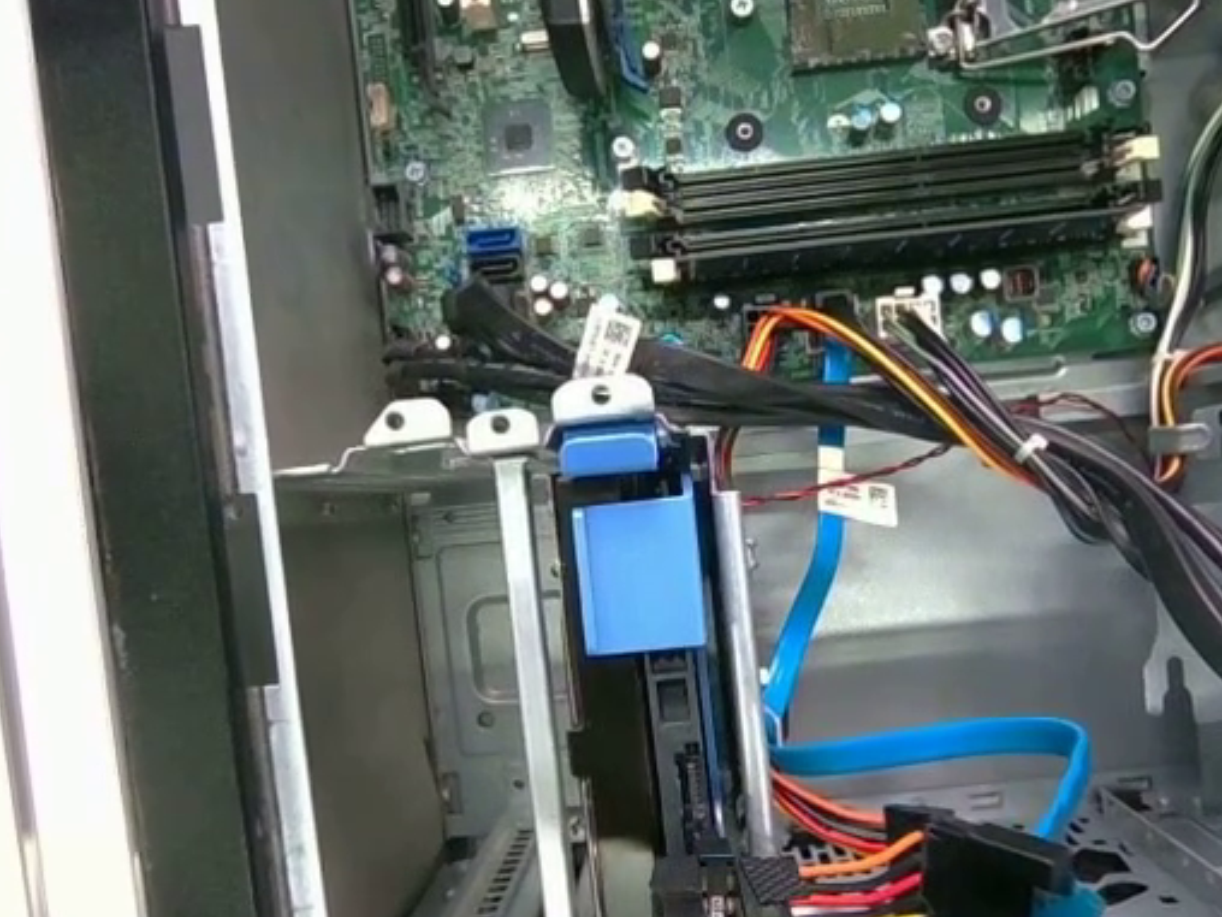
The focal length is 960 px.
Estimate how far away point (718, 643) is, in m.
0.179
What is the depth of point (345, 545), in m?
0.255
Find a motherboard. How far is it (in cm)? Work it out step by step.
Position in the image: (693, 138)
Edge pixels: (369, 155), (1155, 155)
Size in pixels = 1155 - 369 = 786 px
Physical size: about 24.1 cm
Distance from the camera = focal length * physical size / size in pixels = 960 * 24.1 / 786 = 29.4 cm
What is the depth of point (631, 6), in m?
0.300
